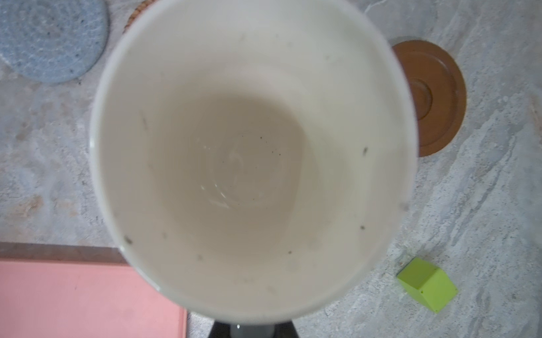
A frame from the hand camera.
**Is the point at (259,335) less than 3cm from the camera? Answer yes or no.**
No

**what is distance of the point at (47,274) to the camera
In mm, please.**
187mm

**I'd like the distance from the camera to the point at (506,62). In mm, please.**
276mm

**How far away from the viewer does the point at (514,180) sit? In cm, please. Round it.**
28cm

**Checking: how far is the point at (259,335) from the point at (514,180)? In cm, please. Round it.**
35cm

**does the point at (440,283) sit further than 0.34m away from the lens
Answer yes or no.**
No

